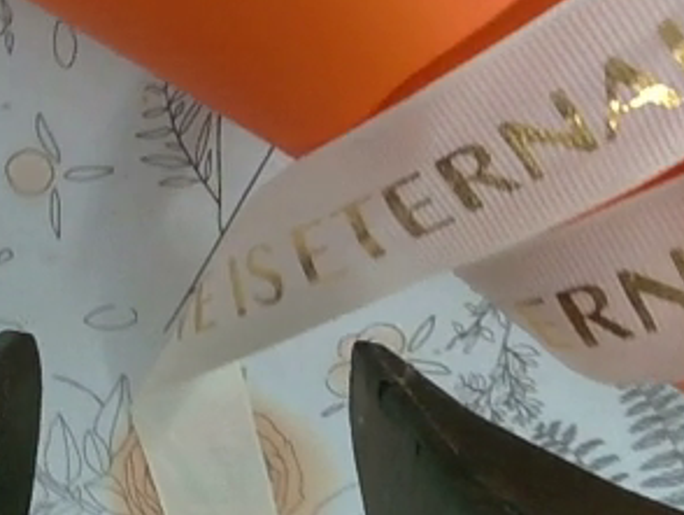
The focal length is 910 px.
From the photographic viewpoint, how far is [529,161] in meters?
0.115

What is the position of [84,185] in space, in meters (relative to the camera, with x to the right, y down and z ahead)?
(-0.049, -0.014, 0.171)

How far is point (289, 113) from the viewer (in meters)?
0.124

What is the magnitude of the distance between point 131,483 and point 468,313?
3.19 inches

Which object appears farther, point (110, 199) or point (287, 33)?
point (110, 199)

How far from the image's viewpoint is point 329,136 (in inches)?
4.90

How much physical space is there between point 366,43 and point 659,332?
0.053m

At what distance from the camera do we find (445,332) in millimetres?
189

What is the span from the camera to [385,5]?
114 millimetres

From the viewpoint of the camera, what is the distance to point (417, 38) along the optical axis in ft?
0.379

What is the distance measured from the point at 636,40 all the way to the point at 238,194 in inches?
3.32

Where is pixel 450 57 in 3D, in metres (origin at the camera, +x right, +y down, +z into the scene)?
(0.013, -0.025, 0.117)

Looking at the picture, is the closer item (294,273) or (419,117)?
(419,117)

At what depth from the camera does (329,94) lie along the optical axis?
12.0 centimetres

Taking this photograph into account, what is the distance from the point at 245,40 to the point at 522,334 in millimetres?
98

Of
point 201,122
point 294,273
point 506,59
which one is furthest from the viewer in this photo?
point 201,122

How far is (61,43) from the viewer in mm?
160

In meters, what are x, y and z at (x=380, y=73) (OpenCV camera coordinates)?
(0.005, -0.023, 0.118)

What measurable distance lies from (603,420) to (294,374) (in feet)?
0.211

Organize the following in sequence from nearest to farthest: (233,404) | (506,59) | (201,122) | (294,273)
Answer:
(506,59) < (294,273) < (201,122) < (233,404)

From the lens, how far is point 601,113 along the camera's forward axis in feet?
0.369

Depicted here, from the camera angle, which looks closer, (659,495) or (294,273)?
(294,273)

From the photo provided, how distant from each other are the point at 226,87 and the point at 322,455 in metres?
0.099
